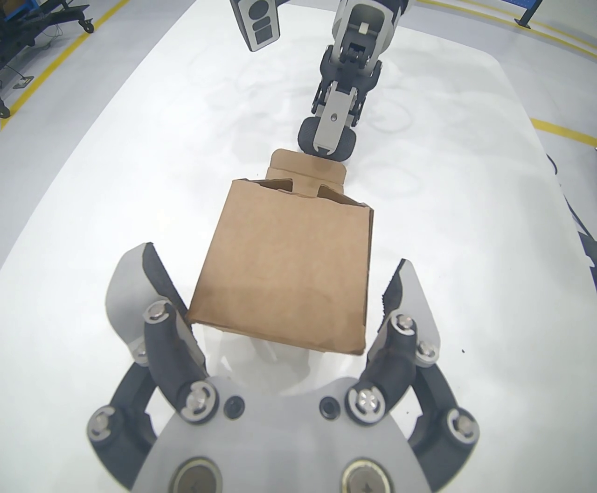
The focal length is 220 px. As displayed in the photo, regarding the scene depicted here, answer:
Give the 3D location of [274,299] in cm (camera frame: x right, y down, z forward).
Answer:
(-0.5, 2.1, 9.6)

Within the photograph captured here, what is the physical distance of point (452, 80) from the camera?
33.6 cm

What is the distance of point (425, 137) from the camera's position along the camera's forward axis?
27.3 cm

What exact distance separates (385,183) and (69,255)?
1.022 ft

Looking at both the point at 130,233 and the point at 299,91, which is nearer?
the point at 130,233

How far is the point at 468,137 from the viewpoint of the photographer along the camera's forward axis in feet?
0.92

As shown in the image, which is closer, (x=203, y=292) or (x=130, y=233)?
(x=203, y=292)

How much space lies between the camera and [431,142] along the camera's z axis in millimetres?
271

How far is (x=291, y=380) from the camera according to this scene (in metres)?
0.16

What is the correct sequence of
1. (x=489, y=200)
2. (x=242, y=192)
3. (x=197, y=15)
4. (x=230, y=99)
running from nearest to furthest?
(x=242, y=192) → (x=489, y=200) → (x=230, y=99) → (x=197, y=15)

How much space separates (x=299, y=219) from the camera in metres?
0.11

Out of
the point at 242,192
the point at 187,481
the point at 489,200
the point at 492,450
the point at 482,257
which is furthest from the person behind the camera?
the point at 489,200

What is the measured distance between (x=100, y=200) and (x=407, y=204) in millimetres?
306

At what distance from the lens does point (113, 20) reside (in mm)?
1568

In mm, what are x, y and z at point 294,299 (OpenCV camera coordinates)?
(4, 21, 96)

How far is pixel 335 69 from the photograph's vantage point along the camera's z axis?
0.18 meters

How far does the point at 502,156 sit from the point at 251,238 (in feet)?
1.19

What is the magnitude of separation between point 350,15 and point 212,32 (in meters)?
0.29

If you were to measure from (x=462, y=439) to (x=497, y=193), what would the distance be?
0.30m

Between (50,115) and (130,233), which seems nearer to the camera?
(130,233)

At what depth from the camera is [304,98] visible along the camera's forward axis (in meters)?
0.28

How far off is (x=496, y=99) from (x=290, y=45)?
1.115 feet

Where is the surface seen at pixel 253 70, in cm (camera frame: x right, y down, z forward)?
(-4.4, -24.9, 30.0)
